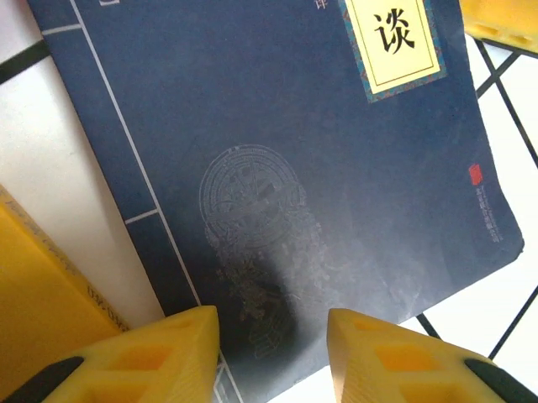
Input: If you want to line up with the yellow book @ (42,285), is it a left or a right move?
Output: It's left for the yellow book @ (42,285).
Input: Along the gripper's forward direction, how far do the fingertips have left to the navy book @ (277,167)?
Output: That'd be 1.0 in.
